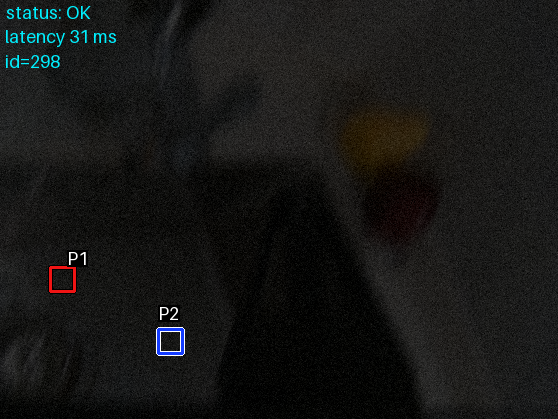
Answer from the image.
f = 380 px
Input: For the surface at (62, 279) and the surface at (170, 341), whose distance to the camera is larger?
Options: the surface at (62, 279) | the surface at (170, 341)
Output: the surface at (170, 341)
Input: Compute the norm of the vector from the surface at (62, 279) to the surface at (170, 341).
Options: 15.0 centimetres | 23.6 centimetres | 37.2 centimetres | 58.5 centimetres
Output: 15.0 centimetres
